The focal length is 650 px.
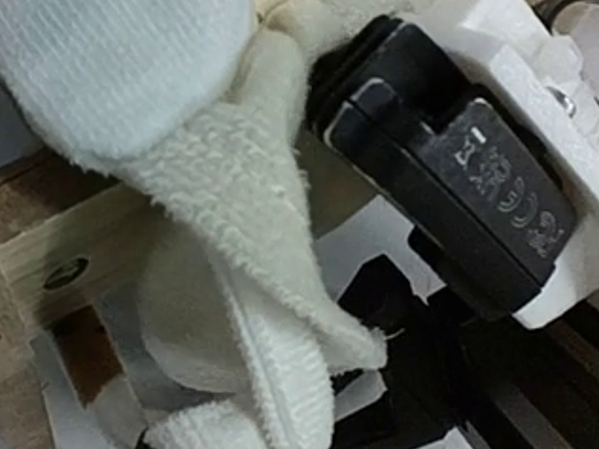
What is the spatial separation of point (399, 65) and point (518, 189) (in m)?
0.029

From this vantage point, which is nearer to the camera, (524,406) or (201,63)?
(201,63)

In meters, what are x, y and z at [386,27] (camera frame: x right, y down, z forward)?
(0.014, -0.031, 0.098)

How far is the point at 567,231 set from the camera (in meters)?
0.111

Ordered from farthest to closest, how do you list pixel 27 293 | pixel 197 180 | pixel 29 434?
pixel 29 434 → pixel 27 293 → pixel 197 180

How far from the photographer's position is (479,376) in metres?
0.137

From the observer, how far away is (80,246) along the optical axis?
10.8cm

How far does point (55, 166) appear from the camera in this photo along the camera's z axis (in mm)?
97

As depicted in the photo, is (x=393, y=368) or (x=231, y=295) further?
(x=393, y=368)

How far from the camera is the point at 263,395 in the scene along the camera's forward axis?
8.0 centimetres

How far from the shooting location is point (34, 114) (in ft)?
0.273

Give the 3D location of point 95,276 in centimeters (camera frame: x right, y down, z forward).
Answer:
(-4.0, 1.1, 12.3)

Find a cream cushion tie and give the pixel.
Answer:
(263,304)

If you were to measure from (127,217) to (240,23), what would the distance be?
0.040 m

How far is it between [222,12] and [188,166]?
0.083 feet

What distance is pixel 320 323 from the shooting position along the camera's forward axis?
8.2 cm

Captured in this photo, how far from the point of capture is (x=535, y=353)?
0.133 meters

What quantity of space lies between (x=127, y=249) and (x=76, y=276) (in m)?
0.011
